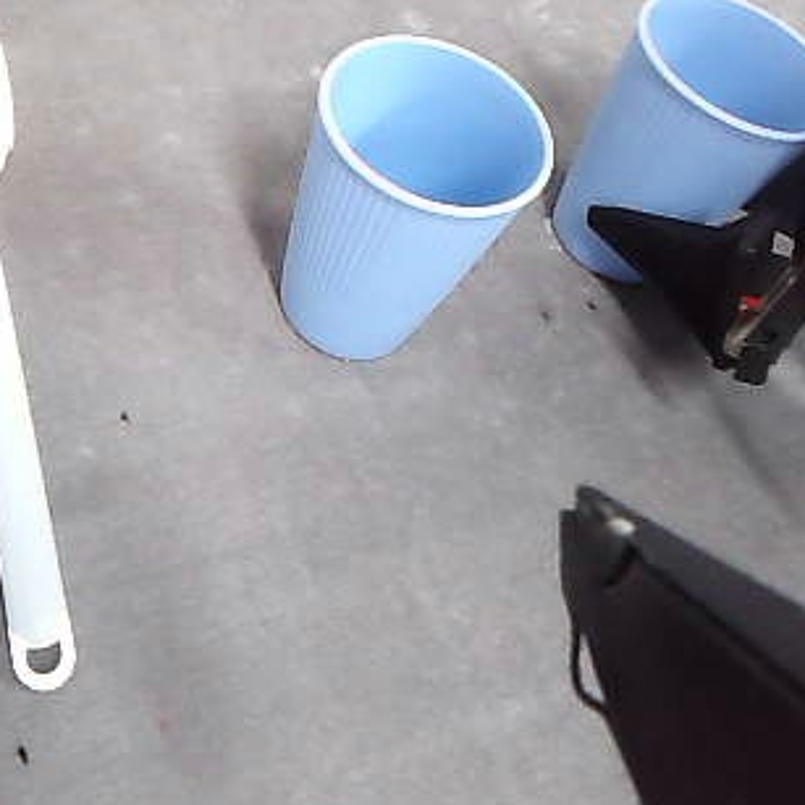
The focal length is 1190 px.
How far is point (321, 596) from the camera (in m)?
0.405
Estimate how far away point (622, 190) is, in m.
0.482
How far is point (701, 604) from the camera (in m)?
0.102
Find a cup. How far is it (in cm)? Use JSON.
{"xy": [428, 148], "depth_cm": 44.8}
